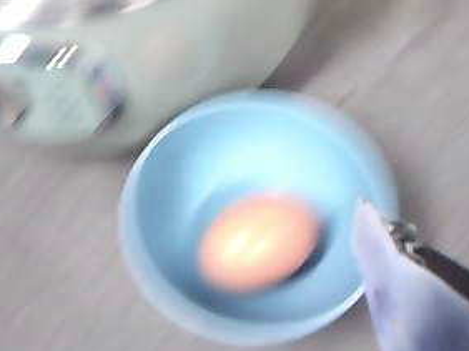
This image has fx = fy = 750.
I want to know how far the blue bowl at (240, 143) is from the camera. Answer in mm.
approx. 390mm
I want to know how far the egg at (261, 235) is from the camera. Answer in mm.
approx. 349mm
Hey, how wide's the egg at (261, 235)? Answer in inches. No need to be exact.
approx. 2in
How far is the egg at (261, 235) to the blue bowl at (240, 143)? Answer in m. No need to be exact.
approx. 0.06m
